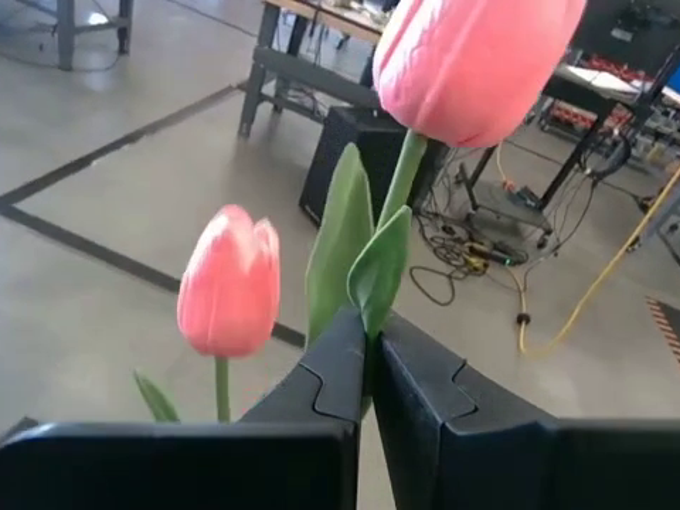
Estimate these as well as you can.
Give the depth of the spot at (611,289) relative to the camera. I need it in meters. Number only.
2.77
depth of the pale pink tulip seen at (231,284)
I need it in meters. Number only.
0.13
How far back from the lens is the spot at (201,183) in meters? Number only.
2.25
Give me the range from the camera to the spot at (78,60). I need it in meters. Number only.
2.85
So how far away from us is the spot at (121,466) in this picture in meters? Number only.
0.03
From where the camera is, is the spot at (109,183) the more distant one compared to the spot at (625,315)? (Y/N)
N
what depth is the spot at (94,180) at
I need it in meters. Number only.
1.98
